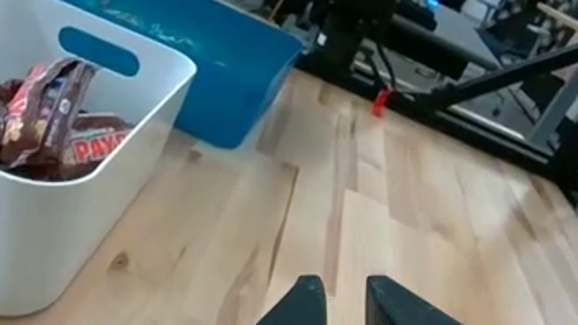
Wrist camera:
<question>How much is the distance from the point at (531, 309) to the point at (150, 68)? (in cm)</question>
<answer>34.6</answer>
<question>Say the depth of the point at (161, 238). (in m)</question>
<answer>0.323</answer>
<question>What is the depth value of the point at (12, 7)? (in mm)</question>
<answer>353</answer>
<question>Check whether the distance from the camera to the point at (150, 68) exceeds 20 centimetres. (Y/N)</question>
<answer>Y</answer>
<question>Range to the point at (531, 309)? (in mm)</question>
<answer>418</answer>
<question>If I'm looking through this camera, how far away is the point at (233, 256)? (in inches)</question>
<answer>13.1</answer>
